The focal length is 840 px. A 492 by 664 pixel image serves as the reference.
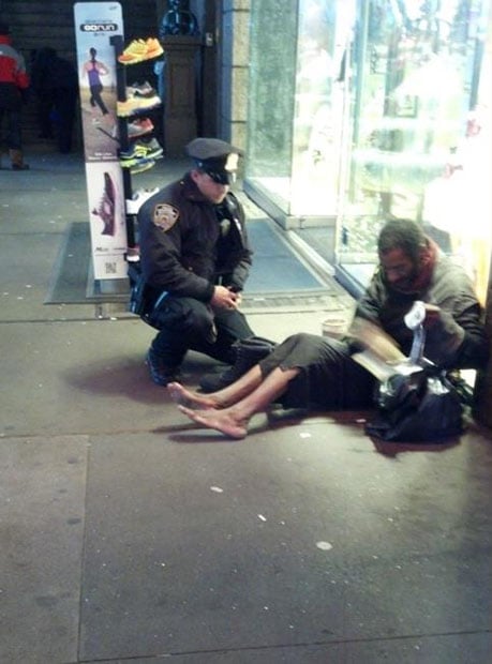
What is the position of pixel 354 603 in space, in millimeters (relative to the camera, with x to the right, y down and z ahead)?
(365, 915, 2822)

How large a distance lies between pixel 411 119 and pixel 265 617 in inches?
157

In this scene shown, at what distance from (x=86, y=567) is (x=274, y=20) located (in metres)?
7.75

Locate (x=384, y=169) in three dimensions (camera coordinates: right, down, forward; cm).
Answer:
(103, -121, 624)

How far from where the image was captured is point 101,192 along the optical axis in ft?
19.2

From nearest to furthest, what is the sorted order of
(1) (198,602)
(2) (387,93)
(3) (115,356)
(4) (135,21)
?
1. (1) (198,602)
2. (3) (115,356)
3. (2) (387,93)
4. (4) (135,21)

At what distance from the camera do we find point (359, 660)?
2.56 metres

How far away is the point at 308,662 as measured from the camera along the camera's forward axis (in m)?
2.55

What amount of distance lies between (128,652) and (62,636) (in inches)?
8.8

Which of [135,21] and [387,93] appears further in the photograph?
[135,21]

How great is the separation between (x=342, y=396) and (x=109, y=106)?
8.74ft

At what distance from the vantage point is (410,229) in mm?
3873

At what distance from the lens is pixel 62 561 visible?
302 cm

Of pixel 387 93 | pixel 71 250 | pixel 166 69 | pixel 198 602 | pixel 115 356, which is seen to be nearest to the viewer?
pixel 198 602

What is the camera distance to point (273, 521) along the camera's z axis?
3.31 meters

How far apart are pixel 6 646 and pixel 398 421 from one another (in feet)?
6.82

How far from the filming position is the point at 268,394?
399cm

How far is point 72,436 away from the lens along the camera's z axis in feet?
13.1

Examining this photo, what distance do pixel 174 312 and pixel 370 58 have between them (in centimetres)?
285

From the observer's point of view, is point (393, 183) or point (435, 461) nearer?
point (435, 461)

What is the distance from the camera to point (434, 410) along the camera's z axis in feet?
12.8

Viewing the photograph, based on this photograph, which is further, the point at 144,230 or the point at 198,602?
the point at 144,230

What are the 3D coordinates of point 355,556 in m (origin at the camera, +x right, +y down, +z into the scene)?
(0.40, 0.83, 3.09)
